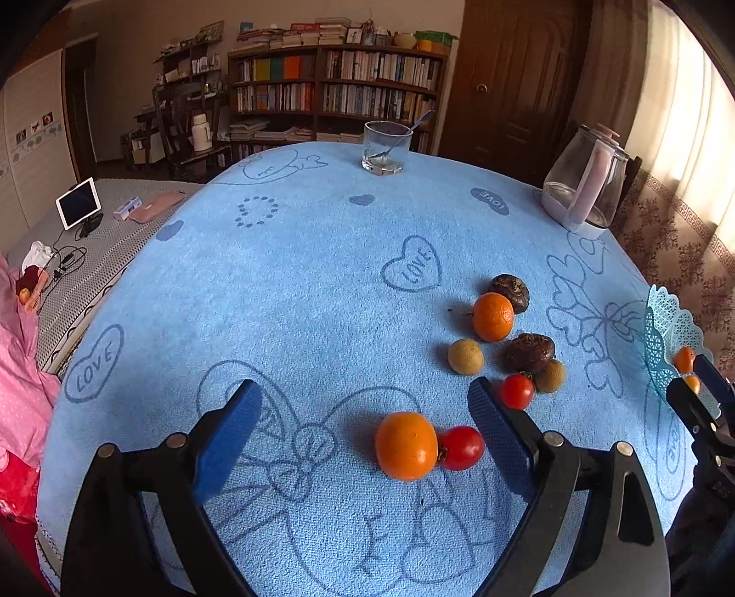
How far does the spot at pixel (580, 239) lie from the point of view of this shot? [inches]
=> Its depth is about 15 inches.
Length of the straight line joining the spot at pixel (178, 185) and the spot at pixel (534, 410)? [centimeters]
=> About 158 centimeters apart.
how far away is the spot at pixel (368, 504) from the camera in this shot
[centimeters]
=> It's 13 centimeters away.
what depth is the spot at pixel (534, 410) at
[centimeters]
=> It's roughly 18 centimeters from the lens.
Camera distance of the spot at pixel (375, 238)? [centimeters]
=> Around 29 centimeters.
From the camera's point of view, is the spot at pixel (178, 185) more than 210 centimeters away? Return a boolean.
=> False
